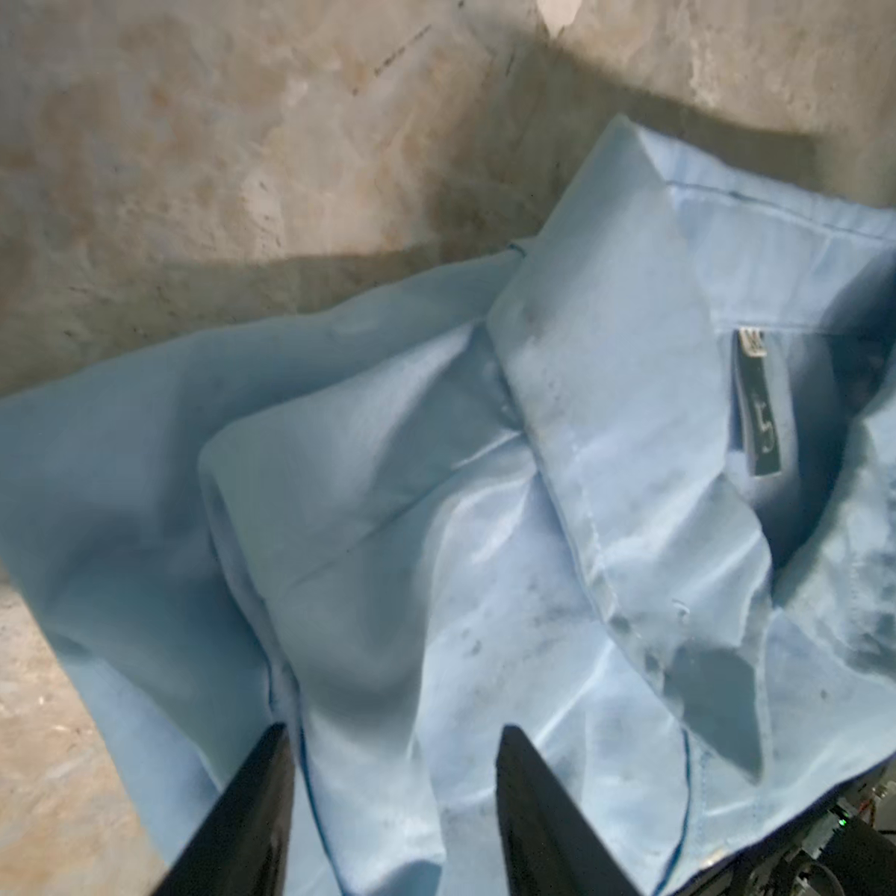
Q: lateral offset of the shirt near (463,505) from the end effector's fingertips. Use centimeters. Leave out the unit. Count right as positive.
1.5
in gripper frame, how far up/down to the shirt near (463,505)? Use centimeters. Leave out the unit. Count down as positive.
-3.5
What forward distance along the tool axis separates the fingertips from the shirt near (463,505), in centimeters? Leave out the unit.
2.3
